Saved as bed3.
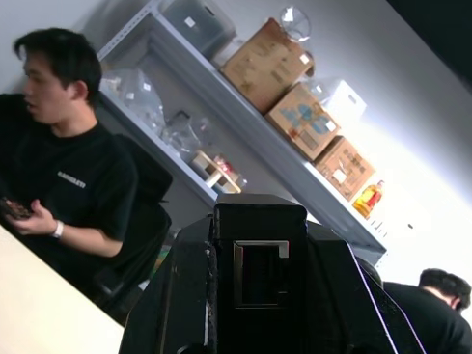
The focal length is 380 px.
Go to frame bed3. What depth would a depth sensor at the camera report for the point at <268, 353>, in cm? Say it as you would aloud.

Eight centimetres.

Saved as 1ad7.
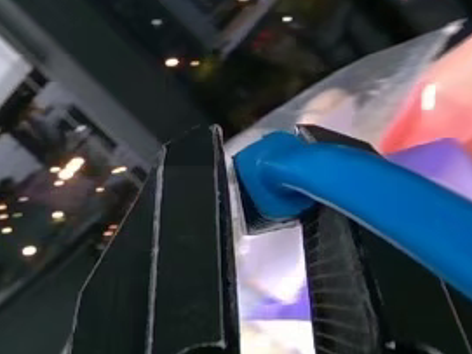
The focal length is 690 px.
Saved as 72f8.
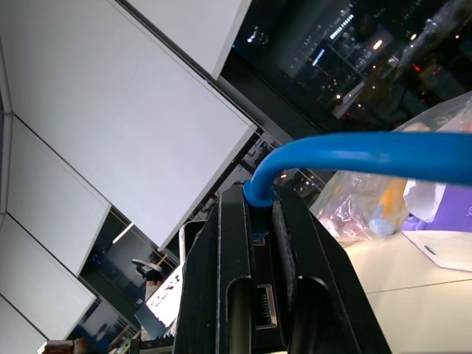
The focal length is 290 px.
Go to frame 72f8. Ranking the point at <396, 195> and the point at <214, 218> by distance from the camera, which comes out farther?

The point at <396, 195>.

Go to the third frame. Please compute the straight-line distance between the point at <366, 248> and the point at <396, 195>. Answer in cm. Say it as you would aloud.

Ten centimetres.

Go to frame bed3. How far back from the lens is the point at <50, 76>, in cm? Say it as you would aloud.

Ninety-six centimetres.

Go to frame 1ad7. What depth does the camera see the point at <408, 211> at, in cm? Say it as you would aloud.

Six centimetres.

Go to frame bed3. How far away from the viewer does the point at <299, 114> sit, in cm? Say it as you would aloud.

One hundred seventy-one centimetres.

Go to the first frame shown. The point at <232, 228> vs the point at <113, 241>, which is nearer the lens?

The point at <232, 228>.

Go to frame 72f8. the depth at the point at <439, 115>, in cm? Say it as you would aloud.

Forty-five centimetres.

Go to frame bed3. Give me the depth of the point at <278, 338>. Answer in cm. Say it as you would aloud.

Eight centimetres.

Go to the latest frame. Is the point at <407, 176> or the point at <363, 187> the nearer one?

The point at <407, 176>.

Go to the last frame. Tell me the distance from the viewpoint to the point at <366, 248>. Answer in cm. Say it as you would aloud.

Forty-seven centimetres.

